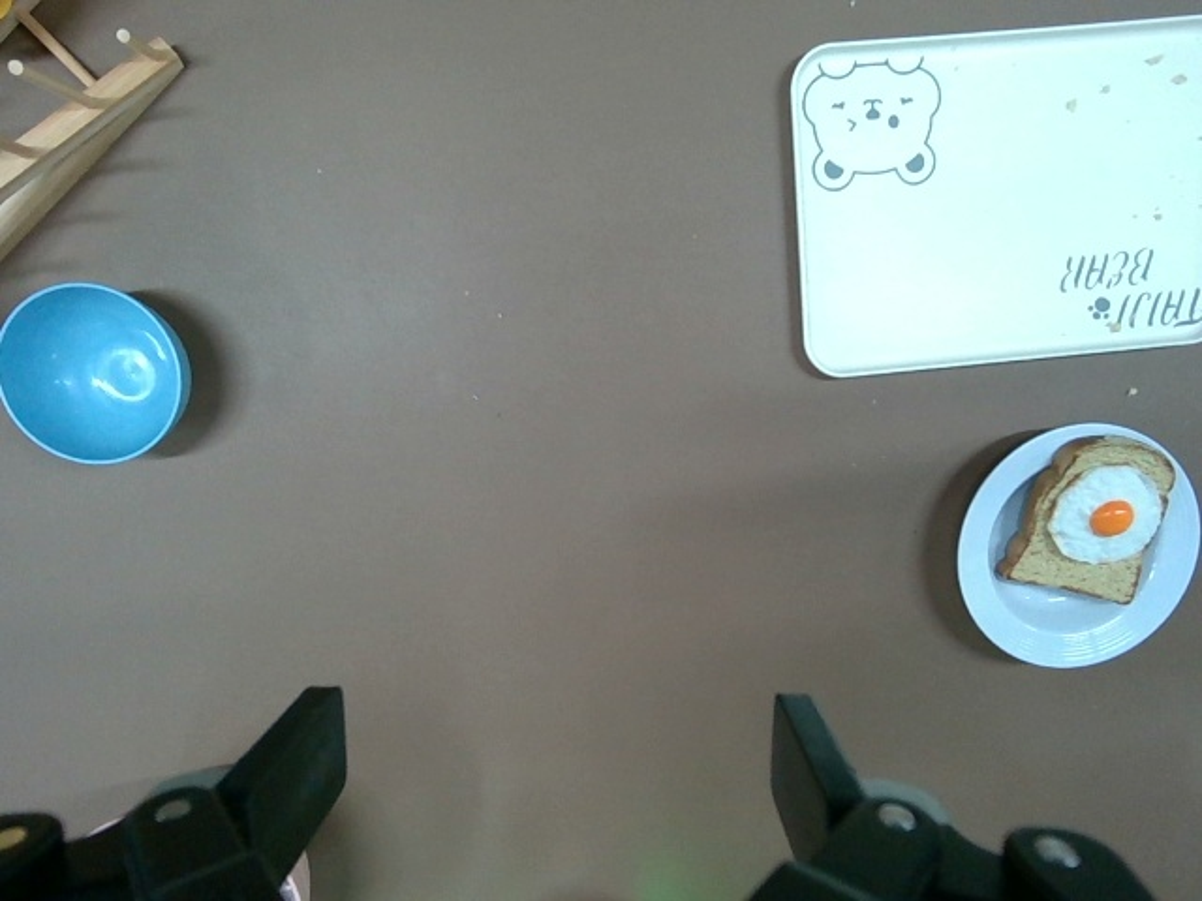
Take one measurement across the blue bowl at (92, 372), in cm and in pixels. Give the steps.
True size ≈ 13.8 cm
Opposite edges: (95, 284), (95, 464)
Apparent size = 464 − 284 = 180 px
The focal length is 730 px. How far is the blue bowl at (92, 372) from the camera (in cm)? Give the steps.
Distance from the camera = focal length × true size ÷ apparent size = 730 × 13.8 ÷ 180 = 56.0 cm
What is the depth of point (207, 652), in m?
0.629
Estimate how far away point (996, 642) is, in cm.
63.9
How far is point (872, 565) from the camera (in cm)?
65.6
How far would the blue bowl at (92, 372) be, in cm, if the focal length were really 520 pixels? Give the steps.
Distance from the camera = focal length × true size ÷ apparent size = 520 × 13.8 ÷ 180 = 39.9 cm
